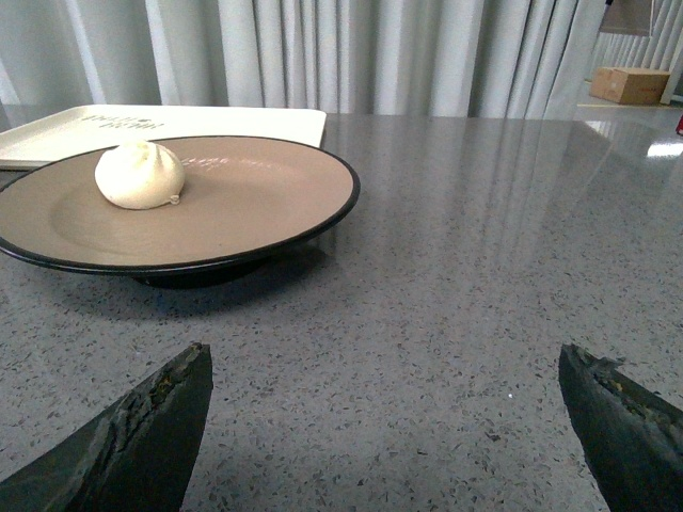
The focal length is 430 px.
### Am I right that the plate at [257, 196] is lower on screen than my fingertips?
no

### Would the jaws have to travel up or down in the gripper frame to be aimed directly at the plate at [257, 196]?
down

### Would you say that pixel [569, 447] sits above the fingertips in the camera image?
no

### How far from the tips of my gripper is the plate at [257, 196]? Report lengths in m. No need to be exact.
approx. 0.24 meters

